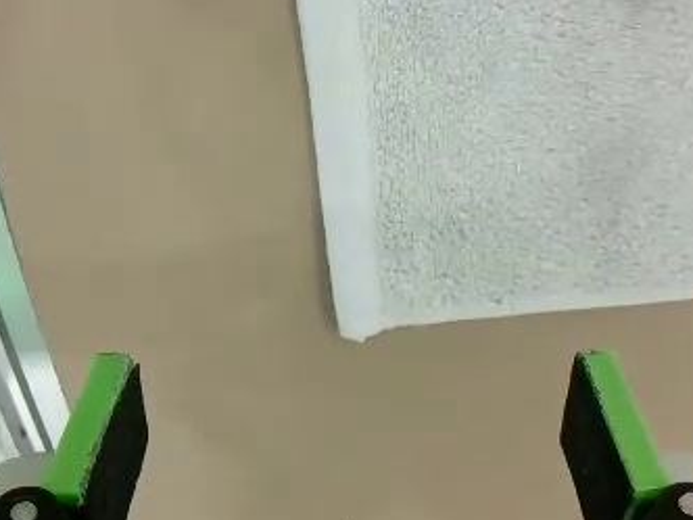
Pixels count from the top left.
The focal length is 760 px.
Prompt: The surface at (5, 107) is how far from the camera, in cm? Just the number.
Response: 21.5

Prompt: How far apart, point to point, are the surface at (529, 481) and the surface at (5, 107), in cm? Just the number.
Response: 24.0

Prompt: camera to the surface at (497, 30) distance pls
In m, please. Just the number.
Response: 0.204

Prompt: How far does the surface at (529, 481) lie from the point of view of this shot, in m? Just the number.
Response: 0.294

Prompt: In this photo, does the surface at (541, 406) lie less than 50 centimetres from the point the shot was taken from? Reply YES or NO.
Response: YES

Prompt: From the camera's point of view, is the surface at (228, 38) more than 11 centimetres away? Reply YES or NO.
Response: YES

